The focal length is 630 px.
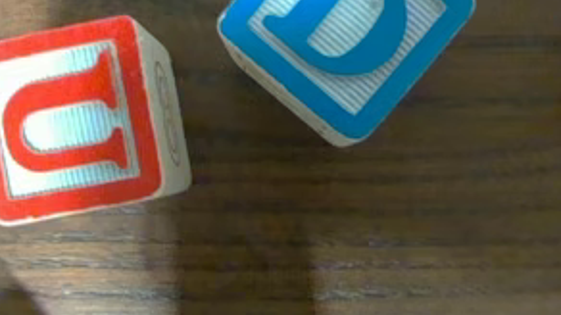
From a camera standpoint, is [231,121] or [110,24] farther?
[231,121]

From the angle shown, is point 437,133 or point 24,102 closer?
point 24,102

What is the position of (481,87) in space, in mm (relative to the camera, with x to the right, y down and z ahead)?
(40, -14, 129)

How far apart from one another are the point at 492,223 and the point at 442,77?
31 mm

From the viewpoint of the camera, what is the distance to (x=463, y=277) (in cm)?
12.9

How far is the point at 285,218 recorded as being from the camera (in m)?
0.13

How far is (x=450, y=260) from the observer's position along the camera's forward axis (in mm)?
129

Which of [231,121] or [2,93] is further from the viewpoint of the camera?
[231,121]

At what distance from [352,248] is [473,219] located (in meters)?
0.03

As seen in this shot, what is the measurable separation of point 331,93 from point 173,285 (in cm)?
5.6

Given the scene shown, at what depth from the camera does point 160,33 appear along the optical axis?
0.426 feet

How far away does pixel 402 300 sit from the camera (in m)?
0.13

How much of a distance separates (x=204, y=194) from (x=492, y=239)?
0.06 metres

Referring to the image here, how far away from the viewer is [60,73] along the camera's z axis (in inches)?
3.90

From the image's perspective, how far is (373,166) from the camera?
129 mm

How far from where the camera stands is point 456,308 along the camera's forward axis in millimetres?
129

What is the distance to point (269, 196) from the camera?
0.13 m

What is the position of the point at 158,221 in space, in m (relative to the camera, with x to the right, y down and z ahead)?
(-0.026, 0.014, 0.129)

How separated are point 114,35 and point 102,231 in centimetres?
4.7

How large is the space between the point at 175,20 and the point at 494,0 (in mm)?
65

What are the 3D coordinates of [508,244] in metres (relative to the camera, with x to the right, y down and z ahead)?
(0.046, 0.018, 0.129)
